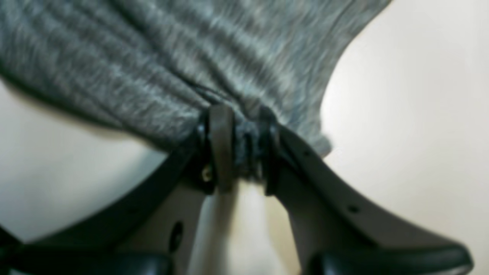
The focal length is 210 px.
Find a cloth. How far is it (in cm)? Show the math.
Location: (153, 57)
Opposite edges: (7, 77), (329, 77)
Size in pixels = 329 - 7 = 322 px
Physical size: about 16.4 cm
Depth = focal length * physical size / size in pixels = 210 * 16.4 / 322 = 10.7 cm
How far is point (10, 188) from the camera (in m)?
0.100
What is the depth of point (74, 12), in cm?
10.0
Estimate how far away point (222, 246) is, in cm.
12.0
